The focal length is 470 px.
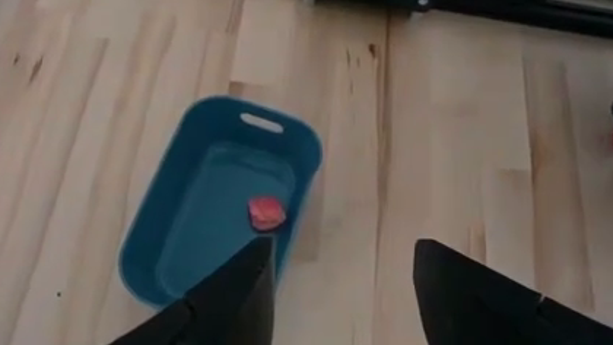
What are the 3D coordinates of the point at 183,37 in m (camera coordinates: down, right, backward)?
(-0.124, -0.113, -0.435)

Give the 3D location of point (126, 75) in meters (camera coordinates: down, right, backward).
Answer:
(-0.085, -0.158, -0.413)

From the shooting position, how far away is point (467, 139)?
43.3 centimetres

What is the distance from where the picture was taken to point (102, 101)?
400 millimetres

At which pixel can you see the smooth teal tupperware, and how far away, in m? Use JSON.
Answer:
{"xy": [175, 231], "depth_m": 0.363}

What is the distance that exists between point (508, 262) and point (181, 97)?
31.1cm

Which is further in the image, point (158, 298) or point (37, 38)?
point (37, 38)

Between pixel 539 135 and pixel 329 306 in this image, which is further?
pixel 539 135

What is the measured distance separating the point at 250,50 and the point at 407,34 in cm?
15.7

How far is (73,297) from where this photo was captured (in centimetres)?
33.9

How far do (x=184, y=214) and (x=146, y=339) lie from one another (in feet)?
1.038

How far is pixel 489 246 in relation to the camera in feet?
1.299

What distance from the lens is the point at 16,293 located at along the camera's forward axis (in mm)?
335

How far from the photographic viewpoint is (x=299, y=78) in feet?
1.421

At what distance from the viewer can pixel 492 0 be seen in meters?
0.476

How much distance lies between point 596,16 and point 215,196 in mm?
434

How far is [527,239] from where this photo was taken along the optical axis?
0.403 m

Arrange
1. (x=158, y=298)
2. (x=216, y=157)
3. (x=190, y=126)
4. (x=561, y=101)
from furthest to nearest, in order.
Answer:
(x=561, y=101) > (x=216, y=157) > (x=190, y=126) > (x=158, y=298)
